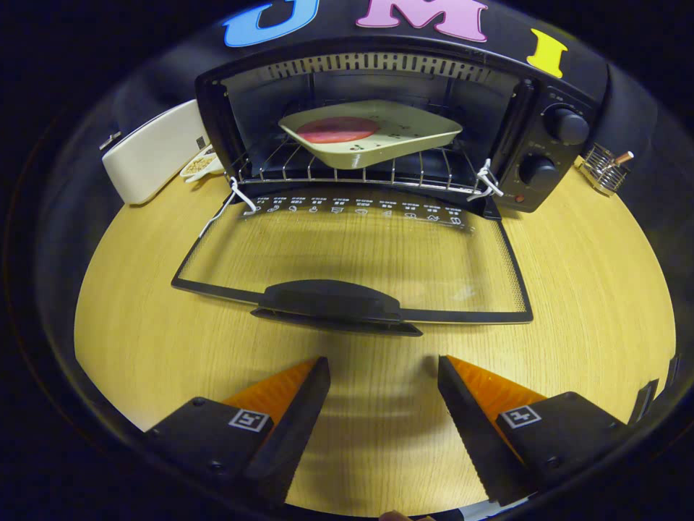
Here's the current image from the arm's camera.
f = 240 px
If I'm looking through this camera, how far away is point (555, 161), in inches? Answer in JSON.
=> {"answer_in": 5.0}
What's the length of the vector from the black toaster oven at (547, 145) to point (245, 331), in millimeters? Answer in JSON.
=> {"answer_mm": 316}
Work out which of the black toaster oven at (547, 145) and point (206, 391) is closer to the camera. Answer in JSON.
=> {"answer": "black toaster oven at (547, 145)"}
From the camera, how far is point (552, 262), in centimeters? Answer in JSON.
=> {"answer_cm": 18.4}
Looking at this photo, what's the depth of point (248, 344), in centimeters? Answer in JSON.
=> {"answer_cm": 17.7}
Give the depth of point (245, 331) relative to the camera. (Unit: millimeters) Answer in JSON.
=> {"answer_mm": 184}
